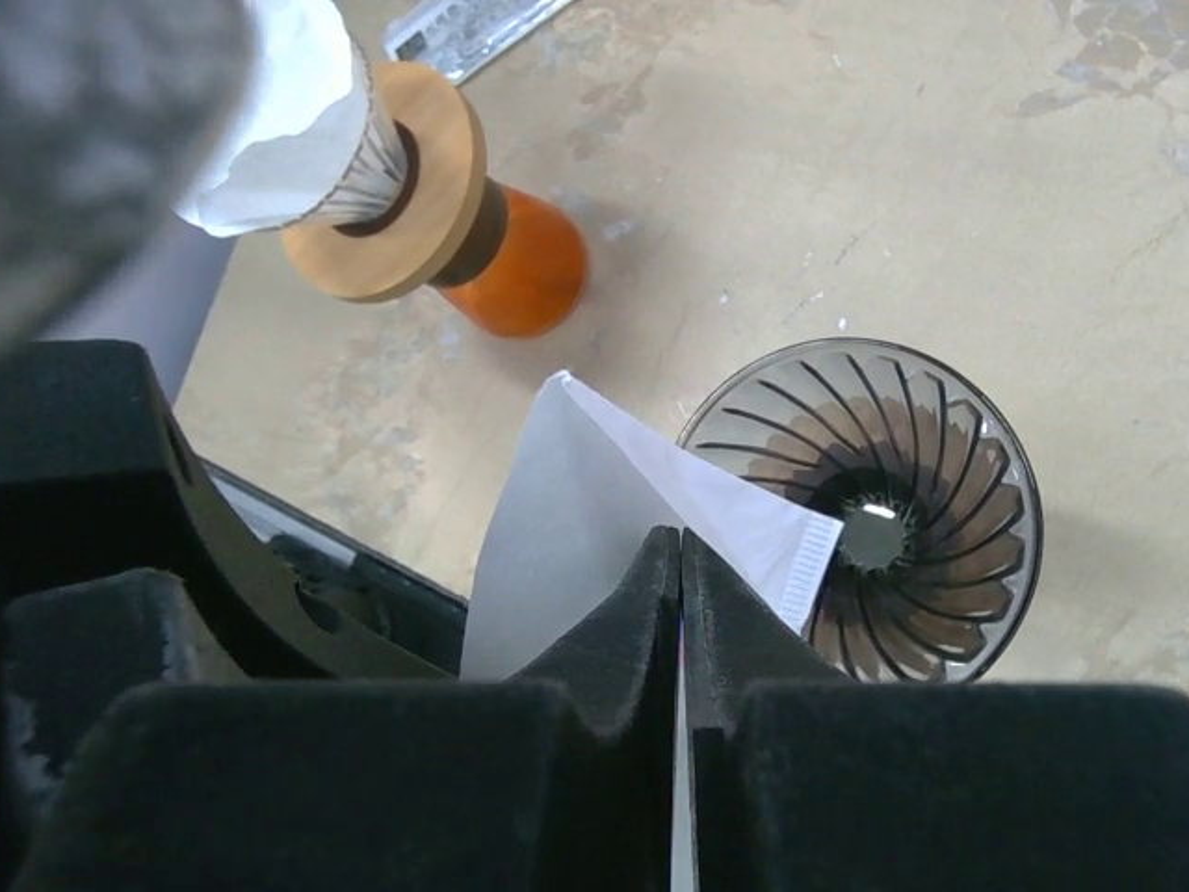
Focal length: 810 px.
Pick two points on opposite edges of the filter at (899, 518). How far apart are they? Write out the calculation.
Real span: about 10.3 cm
Endpoints: (789, 348), (992, 662)
Span in pixels = sqrt((992 - 789)^2 + (662 - 348)^2) = 374 px
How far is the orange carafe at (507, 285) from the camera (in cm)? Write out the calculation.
Real span: about 8.5 cm
Endpoints: (483, 329), (552, 206)
Span in pixels = sqrt((552 - 483)^2 + (329 - 206)^2) = 141 px
Depth = focal length * real span / span in pixels = 810 * 8.5 / 141 = 48.8 cm
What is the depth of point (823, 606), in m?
0.281
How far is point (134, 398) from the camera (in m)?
0.074
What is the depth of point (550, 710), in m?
0.035
